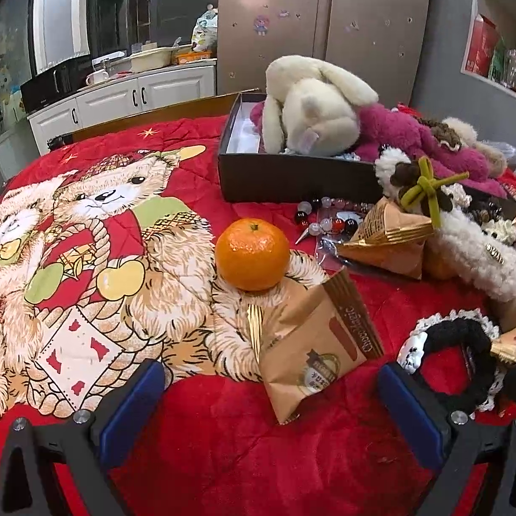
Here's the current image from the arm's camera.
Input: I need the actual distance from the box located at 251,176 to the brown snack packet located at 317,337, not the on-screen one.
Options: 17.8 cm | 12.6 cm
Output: 12.6 cm
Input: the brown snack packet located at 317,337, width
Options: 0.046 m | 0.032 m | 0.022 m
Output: 0.046 m
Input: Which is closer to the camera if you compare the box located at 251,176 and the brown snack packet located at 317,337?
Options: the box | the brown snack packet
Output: the brown snack packet
